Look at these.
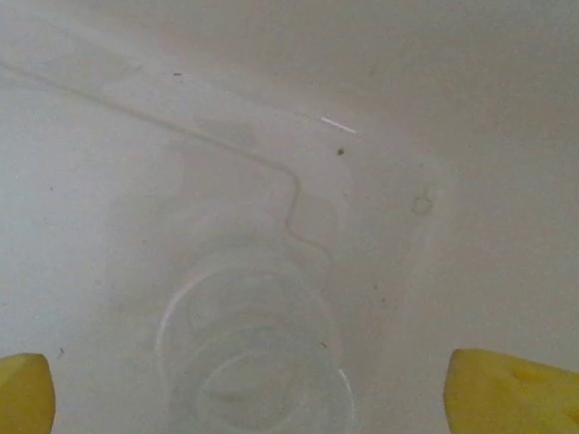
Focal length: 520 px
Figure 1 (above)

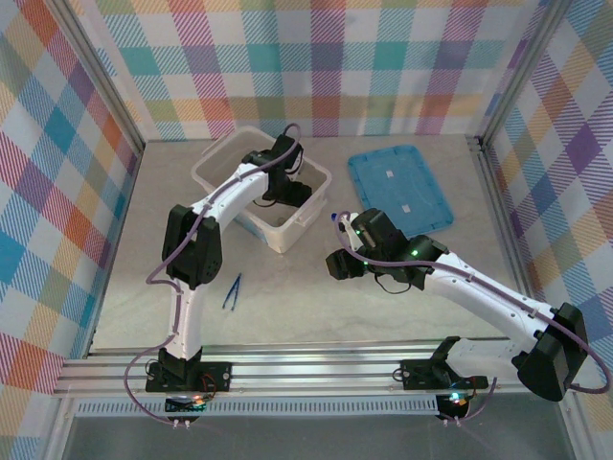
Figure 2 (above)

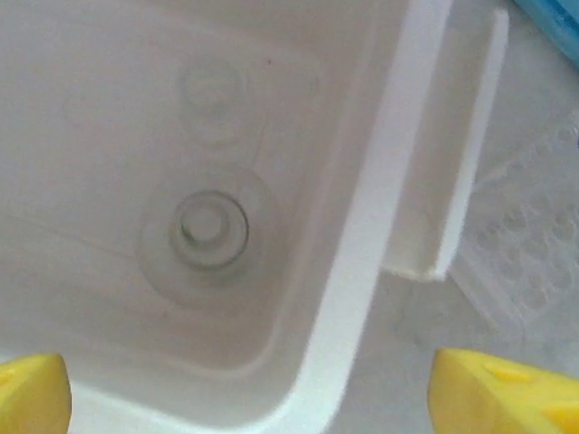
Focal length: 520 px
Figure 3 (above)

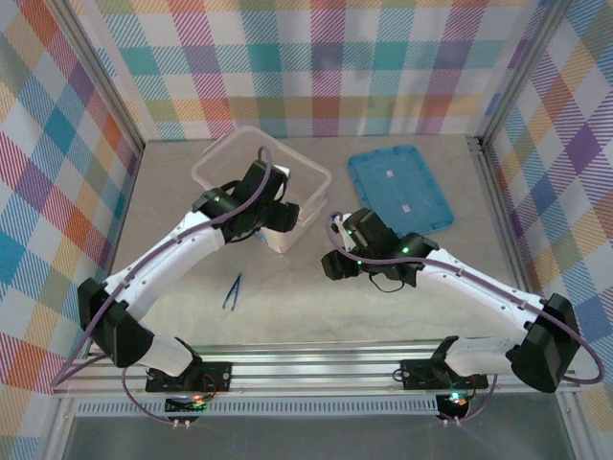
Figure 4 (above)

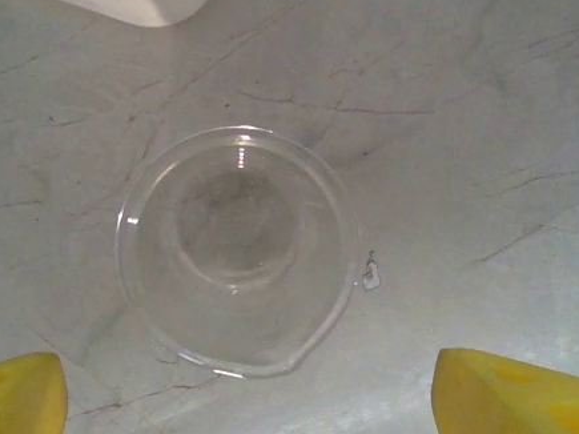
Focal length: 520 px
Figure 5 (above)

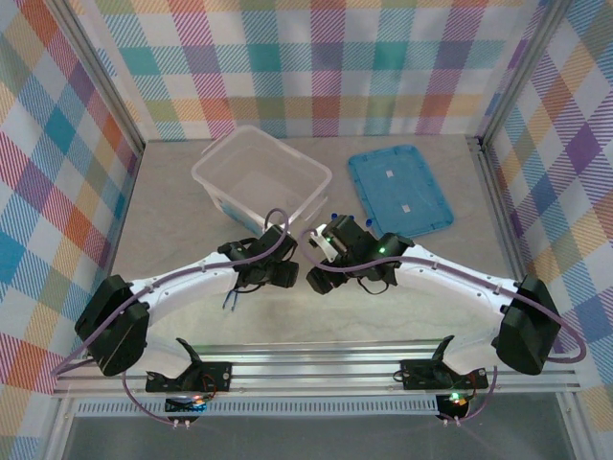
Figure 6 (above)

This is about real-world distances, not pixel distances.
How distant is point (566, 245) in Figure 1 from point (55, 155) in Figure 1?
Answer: Approximately 17.8 cm
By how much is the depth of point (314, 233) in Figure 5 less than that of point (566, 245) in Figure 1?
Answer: 2.8 cm
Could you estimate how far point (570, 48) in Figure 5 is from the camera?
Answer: Approximately 17.0 cm
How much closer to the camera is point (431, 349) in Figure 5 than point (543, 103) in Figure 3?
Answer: 17.8 cm
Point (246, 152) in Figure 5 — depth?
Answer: Approximately 16.1 cm
